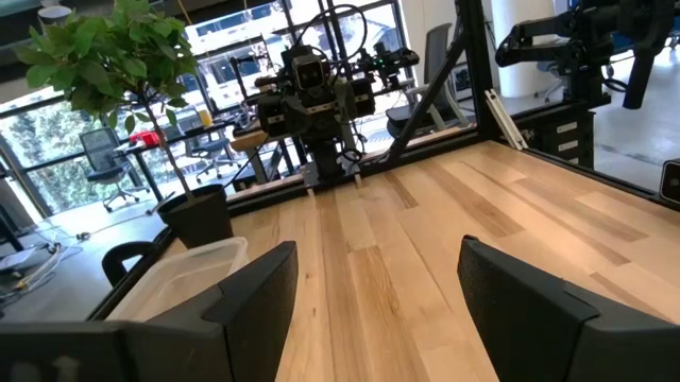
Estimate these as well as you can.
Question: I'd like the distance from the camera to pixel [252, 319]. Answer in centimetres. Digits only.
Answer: 7.0

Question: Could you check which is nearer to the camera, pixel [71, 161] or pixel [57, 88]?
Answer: pixel [57, 88]

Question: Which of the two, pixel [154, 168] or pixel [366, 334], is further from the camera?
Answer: pixel [154, 168]

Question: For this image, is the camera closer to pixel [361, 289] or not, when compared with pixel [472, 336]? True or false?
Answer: False

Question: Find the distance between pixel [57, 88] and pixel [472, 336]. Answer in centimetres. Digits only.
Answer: 57.5

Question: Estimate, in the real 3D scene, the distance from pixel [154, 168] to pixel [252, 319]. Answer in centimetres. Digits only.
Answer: 421.1

